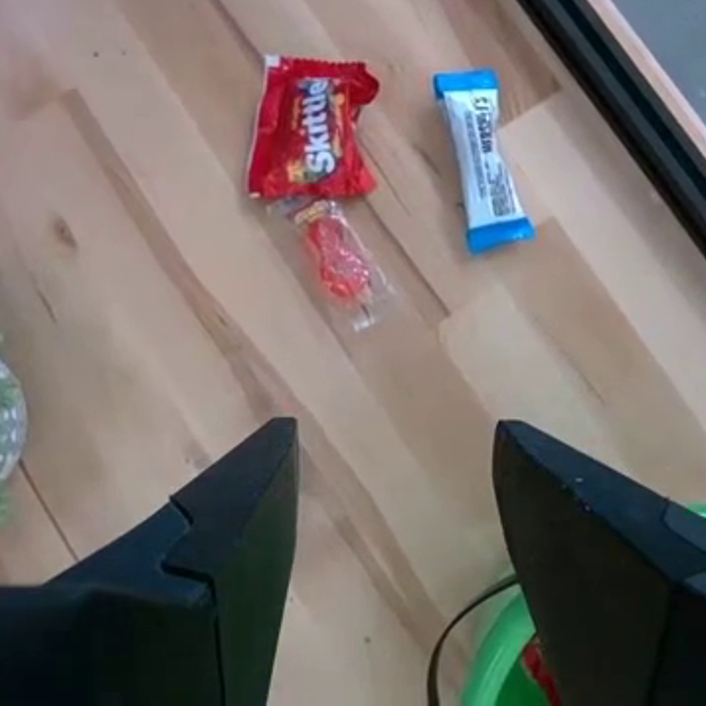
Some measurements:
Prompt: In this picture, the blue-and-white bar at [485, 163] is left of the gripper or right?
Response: Right.

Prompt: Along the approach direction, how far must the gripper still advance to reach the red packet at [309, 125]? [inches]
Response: 9.8 in.

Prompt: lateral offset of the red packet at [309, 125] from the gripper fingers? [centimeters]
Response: 3.3 cm to the left.

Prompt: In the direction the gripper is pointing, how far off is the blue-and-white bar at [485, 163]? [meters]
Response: 0.240 m.

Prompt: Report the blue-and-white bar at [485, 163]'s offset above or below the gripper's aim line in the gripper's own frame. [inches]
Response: 1.1 in up.

